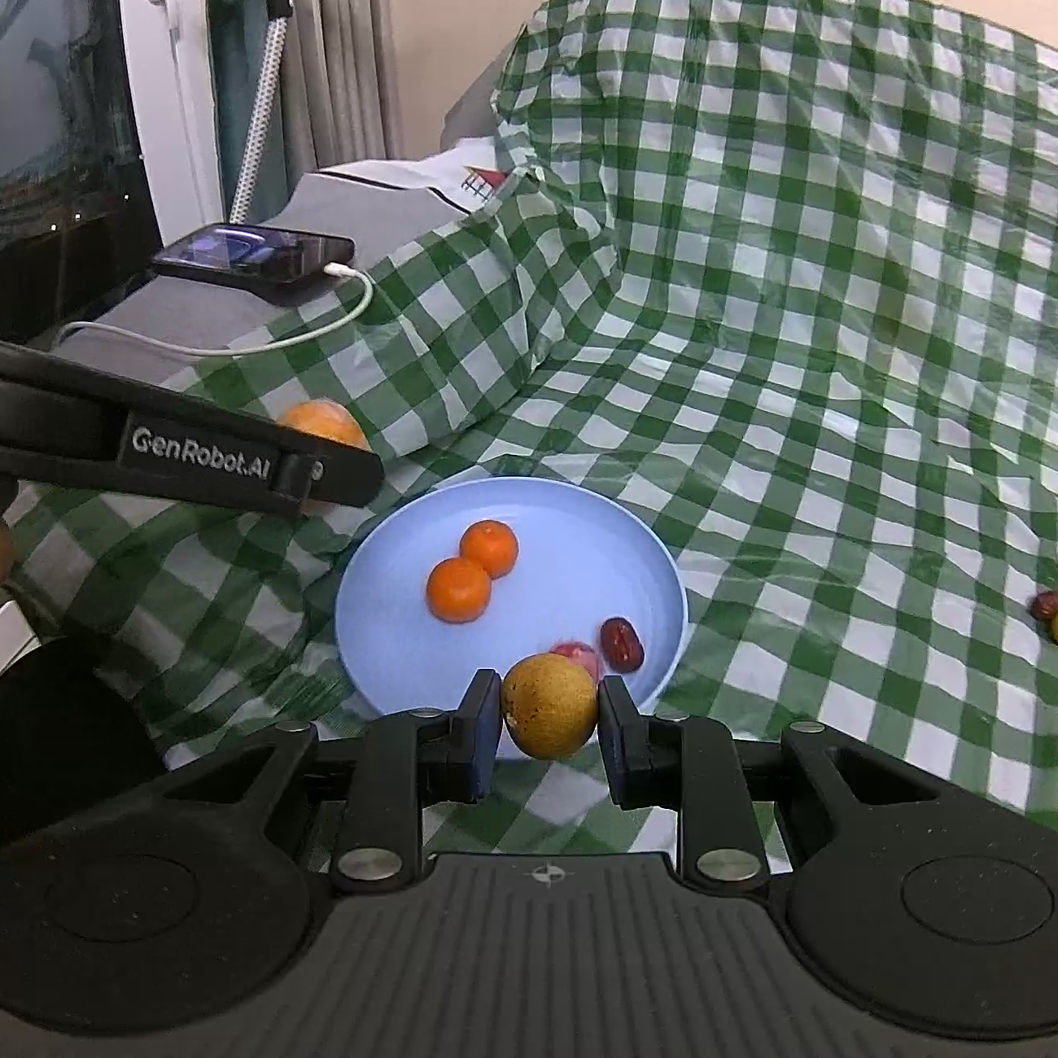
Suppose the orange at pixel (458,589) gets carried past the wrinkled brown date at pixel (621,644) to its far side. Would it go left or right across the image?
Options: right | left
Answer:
right
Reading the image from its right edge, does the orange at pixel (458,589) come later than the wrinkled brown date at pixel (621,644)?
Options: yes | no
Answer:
yes
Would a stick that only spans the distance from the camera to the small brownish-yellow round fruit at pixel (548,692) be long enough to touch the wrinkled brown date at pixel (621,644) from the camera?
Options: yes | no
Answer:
no
